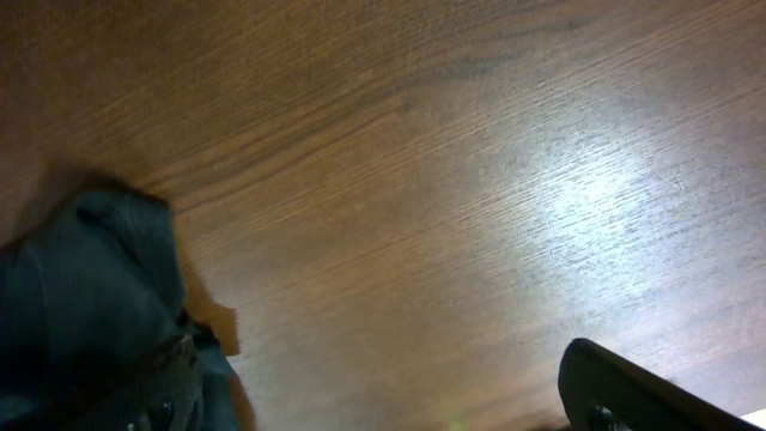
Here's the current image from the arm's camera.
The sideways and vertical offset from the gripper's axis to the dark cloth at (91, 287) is 186 millimetres left and 74 millimetres down.
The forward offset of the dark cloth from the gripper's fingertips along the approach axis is 132 millimetres.
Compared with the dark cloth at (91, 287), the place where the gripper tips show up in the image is lower.
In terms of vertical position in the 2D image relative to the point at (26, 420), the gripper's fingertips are further up.
